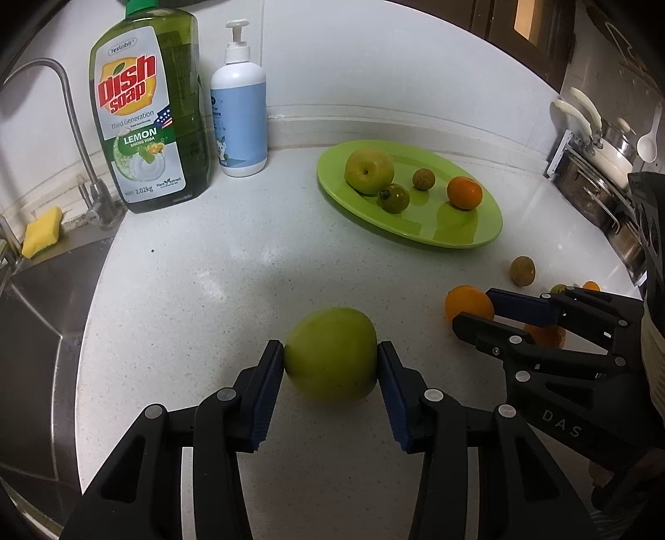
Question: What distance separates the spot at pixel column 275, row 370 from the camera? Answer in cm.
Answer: 10.1

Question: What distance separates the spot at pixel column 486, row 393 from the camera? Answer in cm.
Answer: 13.8

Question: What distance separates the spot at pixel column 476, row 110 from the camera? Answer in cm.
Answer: 33.8

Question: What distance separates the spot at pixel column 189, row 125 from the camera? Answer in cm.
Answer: 18.1

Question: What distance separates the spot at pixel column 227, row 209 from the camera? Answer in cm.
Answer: 23.0

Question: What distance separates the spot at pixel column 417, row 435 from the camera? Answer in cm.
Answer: 6.3

